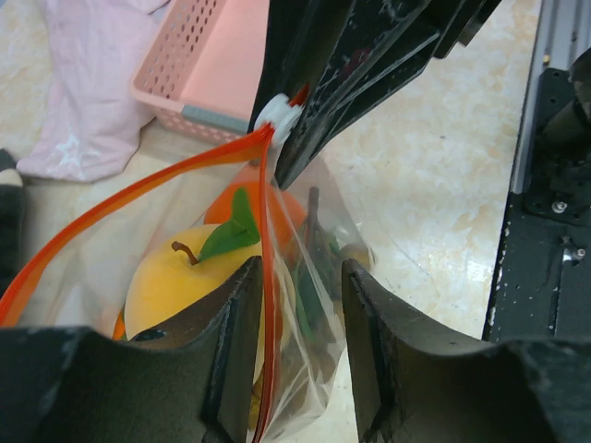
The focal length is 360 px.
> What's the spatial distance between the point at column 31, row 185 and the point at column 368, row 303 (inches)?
about 18.1 in
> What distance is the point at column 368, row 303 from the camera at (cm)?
about 9.8 cm
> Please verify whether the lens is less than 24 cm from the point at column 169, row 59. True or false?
false
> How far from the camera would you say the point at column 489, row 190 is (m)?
about 0.410 m
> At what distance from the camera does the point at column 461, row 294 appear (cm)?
about 37.7 cm
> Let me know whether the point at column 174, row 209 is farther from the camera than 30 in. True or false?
false
